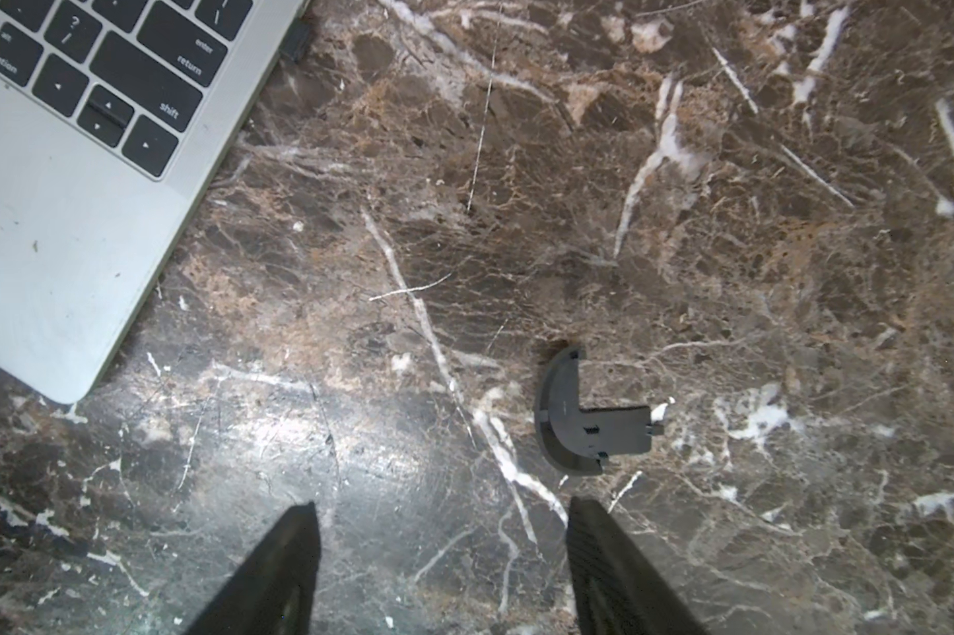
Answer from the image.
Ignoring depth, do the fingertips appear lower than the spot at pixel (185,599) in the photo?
no
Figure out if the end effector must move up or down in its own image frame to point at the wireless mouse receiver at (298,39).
up
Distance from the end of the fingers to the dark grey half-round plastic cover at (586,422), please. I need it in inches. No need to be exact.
5
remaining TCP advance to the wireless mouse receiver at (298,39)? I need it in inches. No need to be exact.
5
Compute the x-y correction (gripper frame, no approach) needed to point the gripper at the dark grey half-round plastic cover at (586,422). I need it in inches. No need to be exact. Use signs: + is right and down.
2, 2
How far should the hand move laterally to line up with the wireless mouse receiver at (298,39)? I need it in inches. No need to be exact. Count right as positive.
-2
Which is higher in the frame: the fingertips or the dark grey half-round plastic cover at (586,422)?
the dark grey half-round plastic cover at (586,422)
